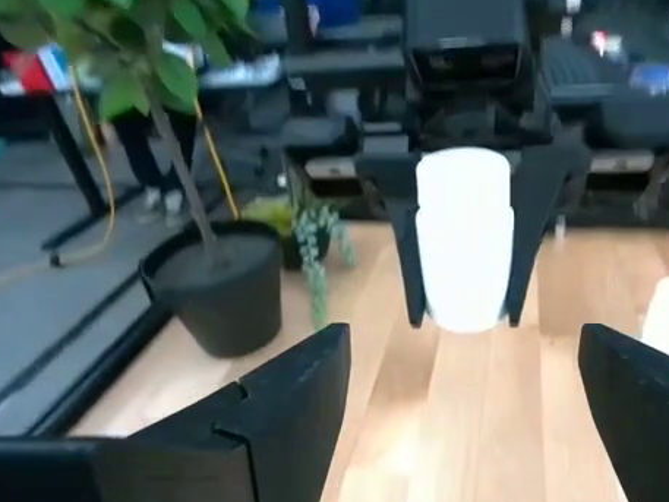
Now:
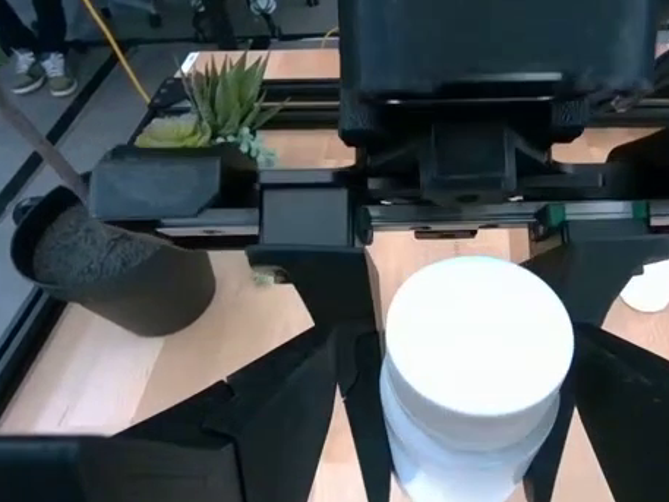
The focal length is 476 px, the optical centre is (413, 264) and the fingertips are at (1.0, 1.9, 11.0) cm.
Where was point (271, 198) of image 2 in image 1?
[368, 140]
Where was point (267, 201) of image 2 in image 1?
[366, 142]
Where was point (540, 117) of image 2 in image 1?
[507, 91]
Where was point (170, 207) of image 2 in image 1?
[317, 139]
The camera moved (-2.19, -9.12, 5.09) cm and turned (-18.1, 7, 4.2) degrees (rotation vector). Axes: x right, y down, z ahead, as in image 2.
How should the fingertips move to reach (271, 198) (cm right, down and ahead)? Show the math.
Match in image 1: (368, 140)
Lens distortion: small
With the camera's turn undone = (368, 140) rotated by (18.1, -7, -4.2) degrees = (280, -40)
Disparity in y = -40 − 198 = -238 px
Pixels from centre = -40 − 264 = -304 px
Depth = (focal length × move down − pixels from centre × move ahead) ÷ disparity = (476 × (-9.12) − (-304) × 5.09) ÷ (-238) = (-4341.12 − (-1547.36)) ÷ (-238) = -2793.76 ÷ (-238) = 11.7 cm
Right of the camera = (x − centre x) × depth ÷ focal length = (271 − 413) × 11.7 ÷ 476 = -3.5 cm
Down from the camera = (y − centre y) × depth ÷ focal length = (198 − 264) × 11.7 ÷ 476 = -1.6 cm
From the fingertips = (right, down, depth) − fingertips = (-3.5, -1.6, 11.7) − (1.0, 1.9, 11.0) = (-4.5, -3.5, 0.7) cm
Would closing now pinch that exact spot? no
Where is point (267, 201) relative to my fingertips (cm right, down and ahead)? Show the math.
Match in image 1: (366, 142)
Lens distortion: small
With the camera's turn undone = (366, 142) rotated by (18.1, -7, -4.2) degrees = (278, -37)
Disparity in y = -37 − 201 = -238 px
Pixels from centre = -37 − 264 = -301 px
Depth = (focal length × move down − pixels from centre × move ahead) ÷ disparity = (476 × (-9.12) − (-301) × 5.09) ÷ (-238) = (-4341.12 − (-1532.09)) ÷ (-238) = -2809.03 ÷ (-238) = 11.8 cm
Right of the camera = (x − centre x) × depth ÷ focal length = (267 − 413) × 11.8 ÷ 476 = -3.6 cm
Down from the camera = (y − centre y) × depth ÷ focal length = (201 − 264) × 11.8 ÷ 476 = -1.6 cm
From the fingertips = (right, down, depth) − fingertips = (-3.6, -1.6, 11.8) − (1.0, 1.9, 11.0) = (-4.6, -3.5, 0.8) cm
Would closing now pinch that exact spot? no
